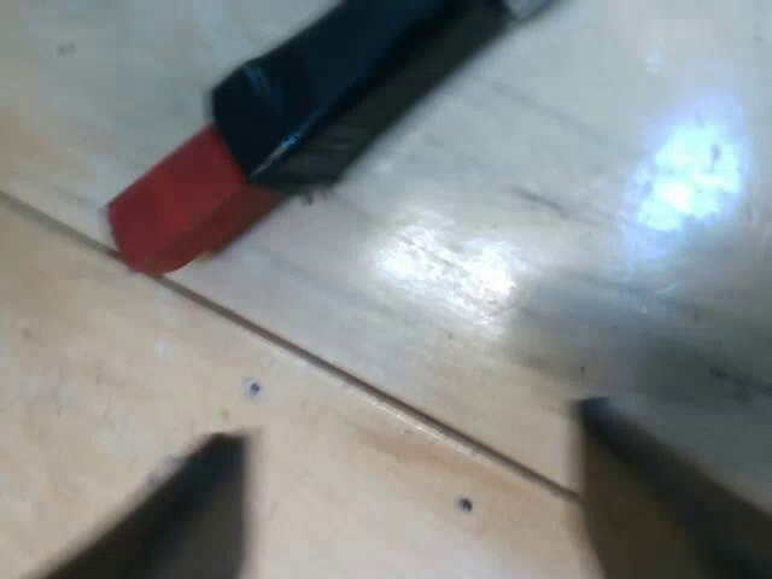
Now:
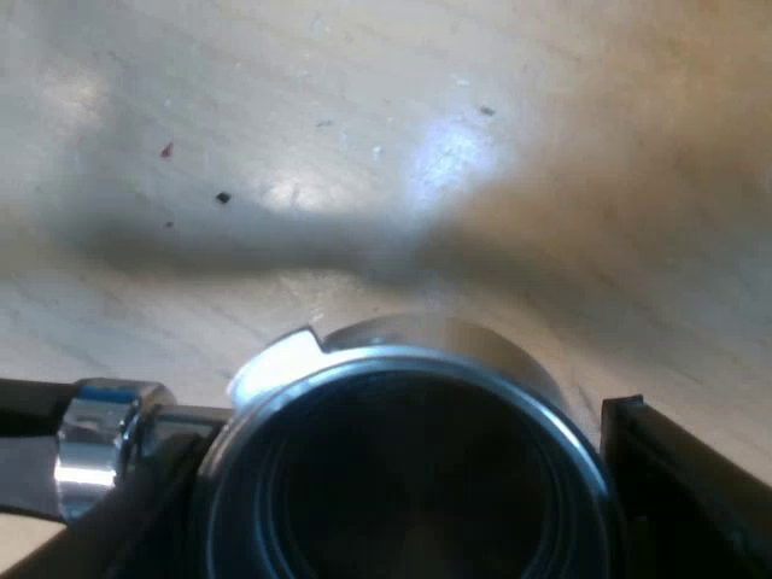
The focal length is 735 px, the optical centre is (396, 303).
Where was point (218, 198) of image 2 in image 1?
out of view
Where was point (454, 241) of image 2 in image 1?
out of view
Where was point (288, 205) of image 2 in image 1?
out of view
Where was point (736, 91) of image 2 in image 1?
out of view
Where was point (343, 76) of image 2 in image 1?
out of view
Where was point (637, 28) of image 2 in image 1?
out of view
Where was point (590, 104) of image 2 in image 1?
out of view
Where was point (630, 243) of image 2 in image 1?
out of view
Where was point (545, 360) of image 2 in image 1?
out of view
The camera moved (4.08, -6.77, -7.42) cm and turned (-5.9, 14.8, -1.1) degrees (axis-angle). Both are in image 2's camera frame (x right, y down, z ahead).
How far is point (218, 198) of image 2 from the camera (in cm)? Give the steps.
Same point in image 1: out of view, so can't triangulate
Depth by eye ≈ 22.5 cm
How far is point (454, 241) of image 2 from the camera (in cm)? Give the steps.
Same point in image 1: out of view, so can't triangulate
Depth by eye ≈ 21.4 cm
